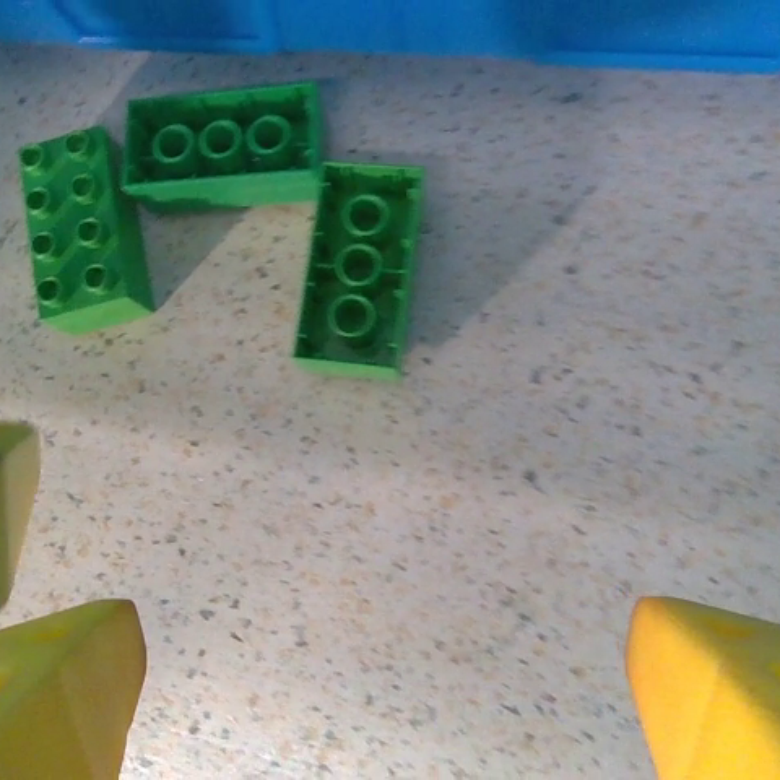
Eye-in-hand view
The horizontal direction the small green brick near x=236, y=147 must move in the image to reach the green lego near x=91, y=283 is left.
Toward the green lego near x=91, y=283, the small green brick near x=236, y=147 must move in the image in this vertical direction: down.
